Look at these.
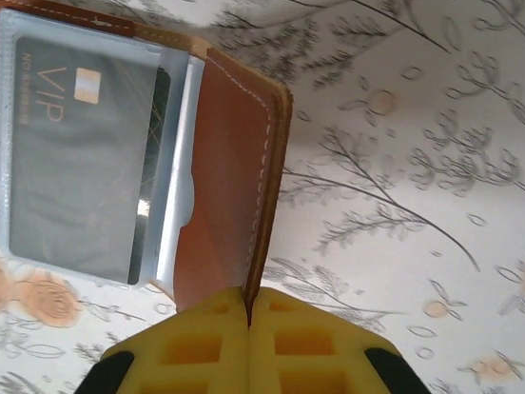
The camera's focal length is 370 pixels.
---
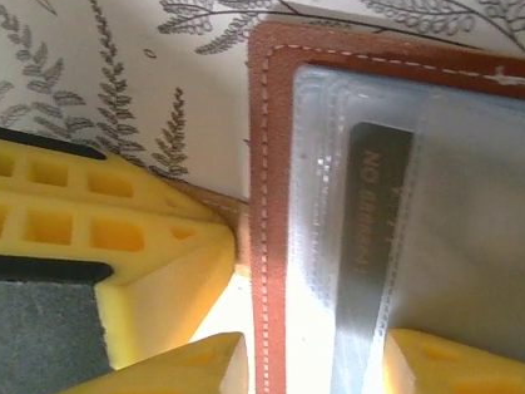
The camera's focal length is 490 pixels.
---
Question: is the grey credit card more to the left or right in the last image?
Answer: Right.

